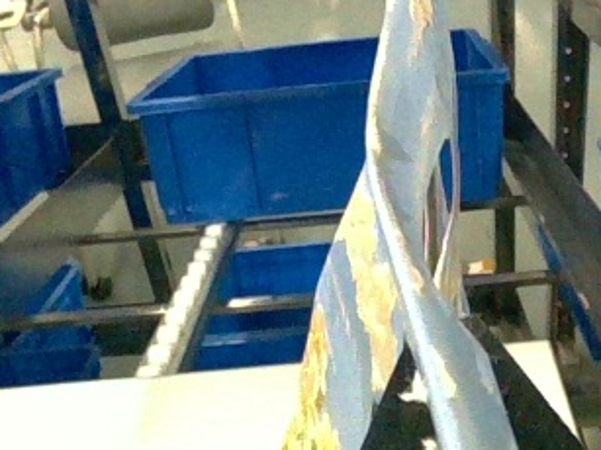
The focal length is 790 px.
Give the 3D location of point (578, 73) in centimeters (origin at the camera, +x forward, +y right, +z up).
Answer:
(112.8, 41.2, 22.6)

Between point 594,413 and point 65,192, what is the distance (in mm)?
712

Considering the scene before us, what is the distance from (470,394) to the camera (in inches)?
3.04

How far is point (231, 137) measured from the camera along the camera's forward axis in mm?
980

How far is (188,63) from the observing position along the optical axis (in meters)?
1.192

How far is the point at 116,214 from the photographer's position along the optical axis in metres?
1.318

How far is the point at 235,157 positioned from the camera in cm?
99.2

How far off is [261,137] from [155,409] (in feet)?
1.463

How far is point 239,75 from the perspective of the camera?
1.202m

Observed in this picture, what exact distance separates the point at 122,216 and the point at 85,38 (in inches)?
11.78

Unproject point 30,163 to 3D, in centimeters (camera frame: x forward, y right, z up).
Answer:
(114.8, -37.7, 8.9)

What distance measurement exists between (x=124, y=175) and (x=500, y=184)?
590mm

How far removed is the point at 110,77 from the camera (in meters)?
1.223

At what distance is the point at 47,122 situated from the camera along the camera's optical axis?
3.969ft

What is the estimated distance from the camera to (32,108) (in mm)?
1162

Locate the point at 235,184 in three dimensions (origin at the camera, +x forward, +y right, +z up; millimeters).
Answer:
(1011, -79, 52)
